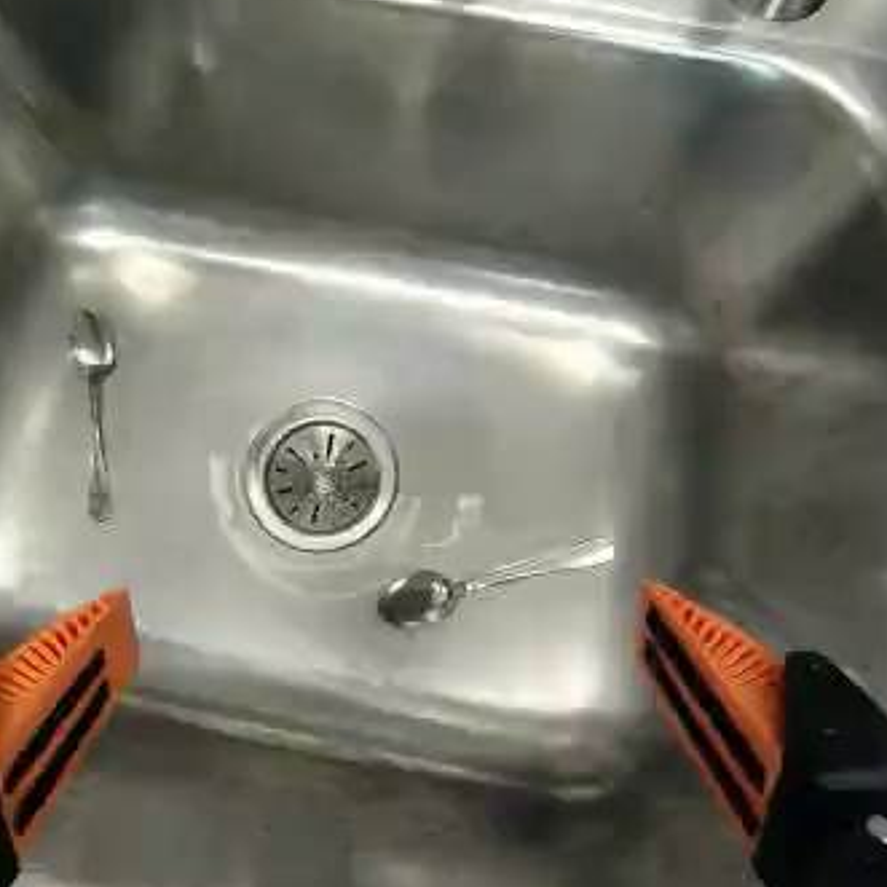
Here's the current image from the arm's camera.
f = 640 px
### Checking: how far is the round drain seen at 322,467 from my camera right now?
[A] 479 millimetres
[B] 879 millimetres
A

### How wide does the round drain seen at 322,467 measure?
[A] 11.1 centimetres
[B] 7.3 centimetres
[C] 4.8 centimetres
A

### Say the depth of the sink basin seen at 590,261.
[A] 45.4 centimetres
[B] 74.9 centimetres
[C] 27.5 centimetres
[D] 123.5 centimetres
A

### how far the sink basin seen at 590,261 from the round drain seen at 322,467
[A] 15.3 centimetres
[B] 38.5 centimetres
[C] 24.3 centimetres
C

